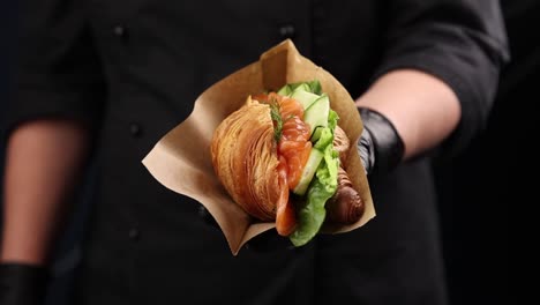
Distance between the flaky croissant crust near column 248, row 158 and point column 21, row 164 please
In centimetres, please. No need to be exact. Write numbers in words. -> sixty-three centimetres
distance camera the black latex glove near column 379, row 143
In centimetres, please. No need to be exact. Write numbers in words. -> one hundred twenty-seven centimetres
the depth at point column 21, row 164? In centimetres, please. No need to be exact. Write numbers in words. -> one hundred sixty-nine centimetres
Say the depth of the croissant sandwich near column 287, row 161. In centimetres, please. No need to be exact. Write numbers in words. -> one hundred thirteen centimetres
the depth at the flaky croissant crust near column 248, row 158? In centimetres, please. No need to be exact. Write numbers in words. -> one hundred fifteen centimetres
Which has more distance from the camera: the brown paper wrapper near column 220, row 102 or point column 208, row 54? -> point column 208, row 54
